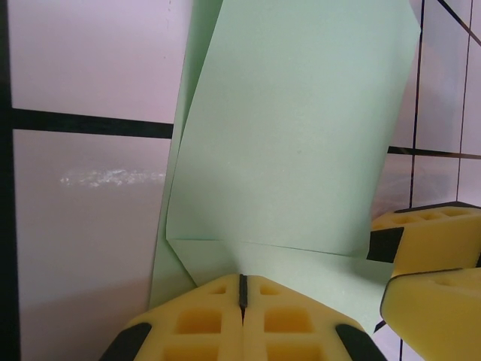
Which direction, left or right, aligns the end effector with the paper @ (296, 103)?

right

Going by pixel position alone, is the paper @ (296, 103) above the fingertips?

yes

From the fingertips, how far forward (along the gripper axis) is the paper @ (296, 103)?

4.2 cm

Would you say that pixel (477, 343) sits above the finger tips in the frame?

no

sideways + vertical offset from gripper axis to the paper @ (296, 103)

right by 2.0 cm / up by 5.0 cm

